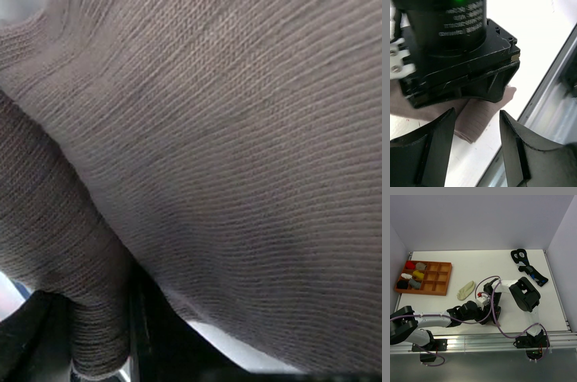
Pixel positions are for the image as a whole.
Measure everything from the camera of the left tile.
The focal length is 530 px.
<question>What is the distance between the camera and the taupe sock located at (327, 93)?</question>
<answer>6.5 centimeters</answer>
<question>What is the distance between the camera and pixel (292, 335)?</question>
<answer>10.1 centimeters</answer>
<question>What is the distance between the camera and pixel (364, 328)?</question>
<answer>8.6 centimeters</answer>
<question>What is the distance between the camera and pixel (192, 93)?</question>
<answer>7.7 centimeters</answer>
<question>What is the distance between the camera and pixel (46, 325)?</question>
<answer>9.6 centimeters</answer>
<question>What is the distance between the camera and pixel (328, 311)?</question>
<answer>8.9 centimeters</answer>
